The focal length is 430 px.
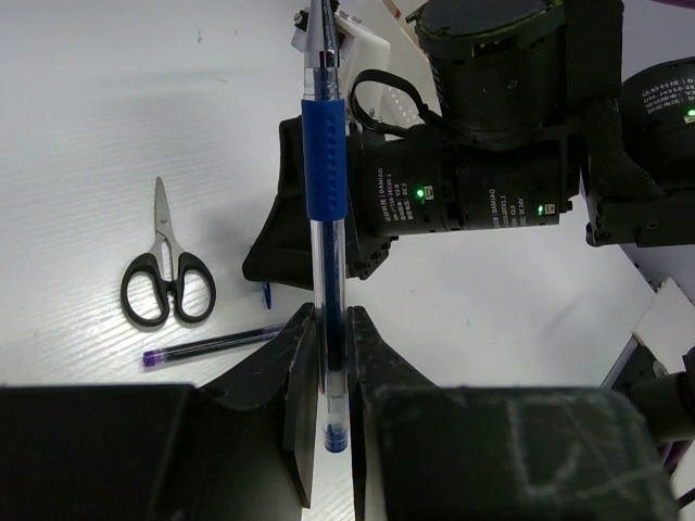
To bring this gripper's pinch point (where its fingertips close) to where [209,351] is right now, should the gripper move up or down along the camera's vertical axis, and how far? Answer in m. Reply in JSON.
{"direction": "down", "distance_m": 0.038}

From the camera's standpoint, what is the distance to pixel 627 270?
596mm

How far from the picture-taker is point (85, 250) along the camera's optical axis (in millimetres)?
267

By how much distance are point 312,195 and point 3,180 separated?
10.27 inches

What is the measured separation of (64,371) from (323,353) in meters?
0.19

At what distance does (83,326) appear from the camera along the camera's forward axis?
0.25m

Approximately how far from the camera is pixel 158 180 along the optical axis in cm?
31.1

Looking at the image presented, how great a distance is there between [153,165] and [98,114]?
0.06m

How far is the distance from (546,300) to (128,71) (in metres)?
0.47

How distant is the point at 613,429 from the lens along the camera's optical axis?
0.03 m

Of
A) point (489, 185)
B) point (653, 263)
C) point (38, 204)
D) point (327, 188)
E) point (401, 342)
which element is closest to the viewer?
point (327, 188)

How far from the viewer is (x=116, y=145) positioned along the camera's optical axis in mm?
309

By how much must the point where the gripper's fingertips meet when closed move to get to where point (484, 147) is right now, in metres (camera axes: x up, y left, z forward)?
(0.069, -0.065, 0.038)

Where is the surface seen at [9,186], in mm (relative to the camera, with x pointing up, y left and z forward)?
(50, 213, 262)

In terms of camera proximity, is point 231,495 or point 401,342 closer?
point 231,495

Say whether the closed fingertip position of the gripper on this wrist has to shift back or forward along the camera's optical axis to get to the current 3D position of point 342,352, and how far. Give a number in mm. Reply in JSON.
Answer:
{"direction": "back", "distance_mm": 23}

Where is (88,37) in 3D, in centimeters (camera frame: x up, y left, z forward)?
(18.5, 21.2, 33.9)

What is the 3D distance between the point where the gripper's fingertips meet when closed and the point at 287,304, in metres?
0.17

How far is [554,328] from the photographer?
459 mm

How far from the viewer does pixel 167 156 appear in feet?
1.07

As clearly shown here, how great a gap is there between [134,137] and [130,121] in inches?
0.61

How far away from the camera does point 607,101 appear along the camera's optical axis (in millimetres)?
167

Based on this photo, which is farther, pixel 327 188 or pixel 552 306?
pixel 552 306

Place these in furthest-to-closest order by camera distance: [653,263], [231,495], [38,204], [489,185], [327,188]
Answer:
[653,263]
[38,204]
[489,185]
[327,188]
[231,495]

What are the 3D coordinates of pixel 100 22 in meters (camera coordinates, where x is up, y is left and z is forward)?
(0.204, 0.209, 0.351)

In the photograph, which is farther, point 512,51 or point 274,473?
point 512,51

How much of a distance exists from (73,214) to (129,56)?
16.1 centimetres
